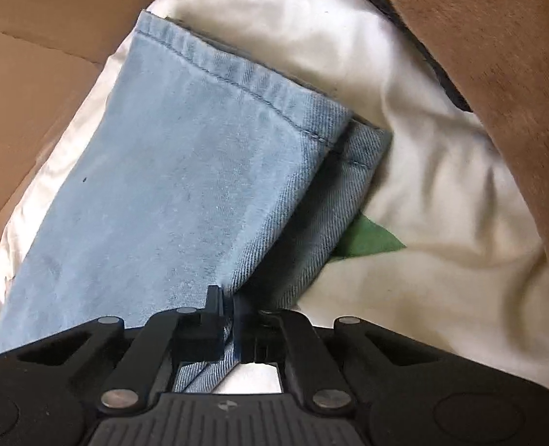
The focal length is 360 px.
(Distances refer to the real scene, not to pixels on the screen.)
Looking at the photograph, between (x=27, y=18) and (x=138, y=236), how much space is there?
28.1 cm

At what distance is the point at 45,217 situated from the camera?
0.307 metres

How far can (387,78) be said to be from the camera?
0.467 feet

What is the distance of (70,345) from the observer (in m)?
0.074

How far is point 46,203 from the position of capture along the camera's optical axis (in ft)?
1.104

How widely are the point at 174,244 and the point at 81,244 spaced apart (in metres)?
0.130

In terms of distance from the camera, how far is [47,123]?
414mm

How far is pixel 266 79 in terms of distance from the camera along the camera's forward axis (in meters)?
0.163

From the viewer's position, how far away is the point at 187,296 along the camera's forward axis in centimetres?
16.3

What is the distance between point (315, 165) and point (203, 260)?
0.066 m

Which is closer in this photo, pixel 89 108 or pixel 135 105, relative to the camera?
pixel 135 105

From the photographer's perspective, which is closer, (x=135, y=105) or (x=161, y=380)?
(x=161, y=380)

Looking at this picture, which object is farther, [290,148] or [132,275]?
[132,275]

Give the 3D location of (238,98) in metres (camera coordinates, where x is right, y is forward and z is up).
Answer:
(-0.017, 0.168, 0.060)

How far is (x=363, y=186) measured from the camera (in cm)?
14.3

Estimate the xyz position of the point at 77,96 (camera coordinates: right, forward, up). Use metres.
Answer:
(-0.246, 0.389, 0.160)

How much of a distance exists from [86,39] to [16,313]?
1.032ft
